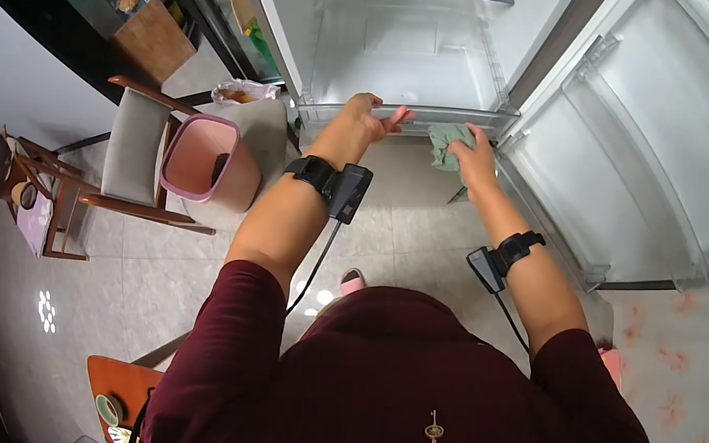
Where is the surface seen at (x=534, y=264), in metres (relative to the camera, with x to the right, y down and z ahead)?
(0.240, 0.060, 0.374)

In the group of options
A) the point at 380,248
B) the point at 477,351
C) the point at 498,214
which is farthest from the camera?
the point at 380,248

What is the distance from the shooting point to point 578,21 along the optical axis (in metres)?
0.287

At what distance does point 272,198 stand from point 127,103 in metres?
0.849

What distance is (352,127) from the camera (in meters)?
0.422

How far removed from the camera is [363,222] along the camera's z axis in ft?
4.746

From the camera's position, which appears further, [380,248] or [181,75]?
[181,75]

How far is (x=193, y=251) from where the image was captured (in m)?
1.535

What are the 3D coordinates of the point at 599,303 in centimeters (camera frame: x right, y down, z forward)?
(132.4, 47.3, 131.4)

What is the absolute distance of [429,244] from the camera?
1.452 m

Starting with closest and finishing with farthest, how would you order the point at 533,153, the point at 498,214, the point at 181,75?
the point at 498,214 → the point at 533,153 → the point at 181,75

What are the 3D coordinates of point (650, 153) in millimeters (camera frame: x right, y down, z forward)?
(408, -92, 289)

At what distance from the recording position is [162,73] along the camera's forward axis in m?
1.606

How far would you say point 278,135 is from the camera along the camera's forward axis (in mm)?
1074

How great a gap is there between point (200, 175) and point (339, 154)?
77.7cm

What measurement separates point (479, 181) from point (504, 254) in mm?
115

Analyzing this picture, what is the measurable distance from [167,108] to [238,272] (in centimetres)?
95.9

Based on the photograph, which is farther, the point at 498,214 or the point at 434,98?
the point at 434,98

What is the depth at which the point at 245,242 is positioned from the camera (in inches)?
13.46

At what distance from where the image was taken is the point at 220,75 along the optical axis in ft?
5.775

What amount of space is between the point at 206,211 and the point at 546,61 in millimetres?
1104

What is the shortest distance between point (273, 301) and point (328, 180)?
16.1cm

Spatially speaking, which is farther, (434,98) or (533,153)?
(434,98)
